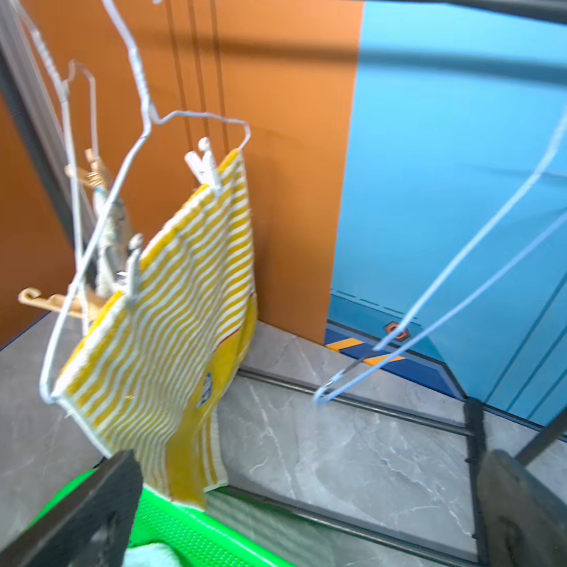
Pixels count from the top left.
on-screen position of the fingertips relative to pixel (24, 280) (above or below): Below
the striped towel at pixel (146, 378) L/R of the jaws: Left
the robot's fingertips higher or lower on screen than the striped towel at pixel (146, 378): Lower
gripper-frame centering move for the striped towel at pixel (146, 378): Left by 17.0cm / down by 16.2cm
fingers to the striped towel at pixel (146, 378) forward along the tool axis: 20.9cm
